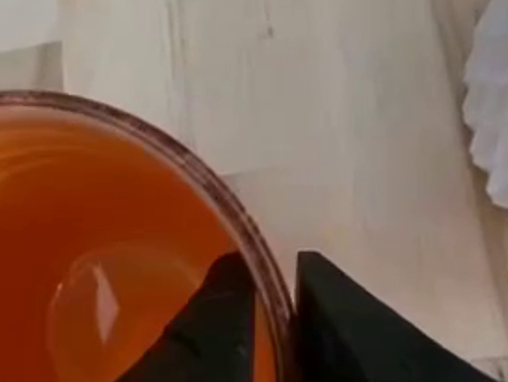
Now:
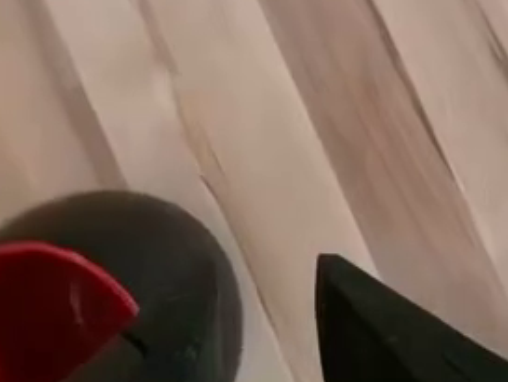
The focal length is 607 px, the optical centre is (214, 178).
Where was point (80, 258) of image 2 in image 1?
moved
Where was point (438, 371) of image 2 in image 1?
on the gripper
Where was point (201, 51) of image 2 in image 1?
out of view
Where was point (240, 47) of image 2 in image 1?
out of view
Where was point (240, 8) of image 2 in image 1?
out of view
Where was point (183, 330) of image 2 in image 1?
on the gripper
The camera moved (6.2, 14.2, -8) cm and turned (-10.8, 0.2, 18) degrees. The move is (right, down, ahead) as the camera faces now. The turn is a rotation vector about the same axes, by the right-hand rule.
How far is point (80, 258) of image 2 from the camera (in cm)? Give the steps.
In image 1: it moved, so can't triangulate
Depth ~ 17.1 cm
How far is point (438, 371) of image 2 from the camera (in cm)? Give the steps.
In image 1: it moves with the camera, so can't triangulate
Depth ~ 6.6 cm
